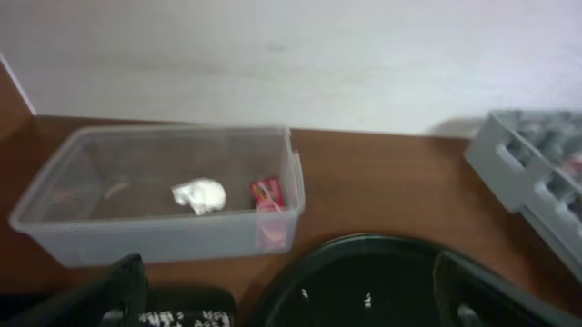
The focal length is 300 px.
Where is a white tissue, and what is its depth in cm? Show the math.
Location: (201, 193)
Opposite edges: (177, 202), (223, 190)
Size in the image = √((223 - 177)² + (202 - 190)²) = 48 px
Actual size ≈ 6.8 cm
Depth = focal length × actual size / size in the image = 300 × 6.8 / 48 = 42.5 cm
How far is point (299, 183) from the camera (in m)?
0.375
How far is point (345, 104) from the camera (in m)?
0.607
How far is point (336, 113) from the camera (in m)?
0.621
